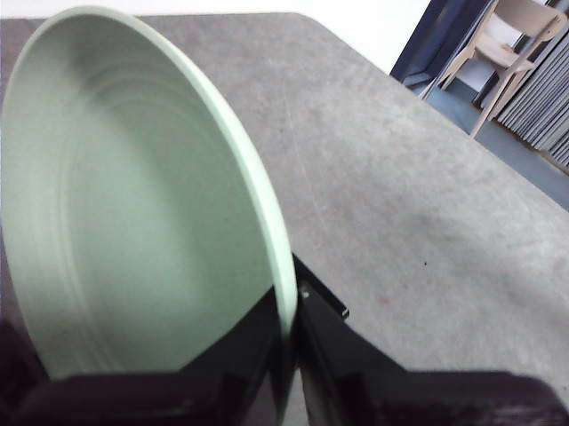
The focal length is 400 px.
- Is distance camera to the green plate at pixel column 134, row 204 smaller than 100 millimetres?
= no
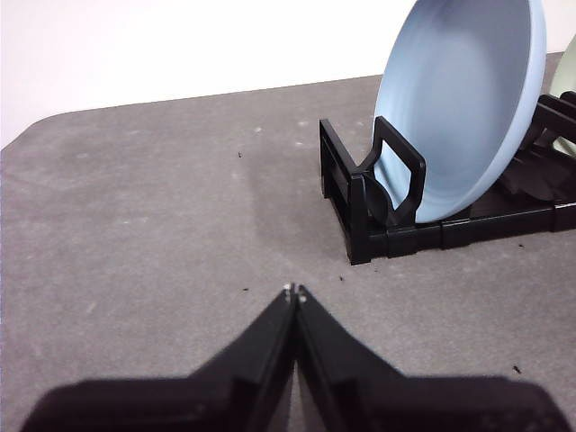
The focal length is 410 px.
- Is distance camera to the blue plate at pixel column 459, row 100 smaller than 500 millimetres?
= yes
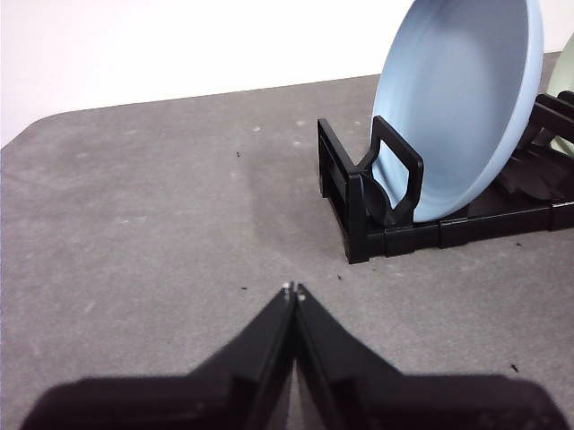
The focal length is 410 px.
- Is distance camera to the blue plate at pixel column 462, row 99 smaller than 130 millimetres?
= no
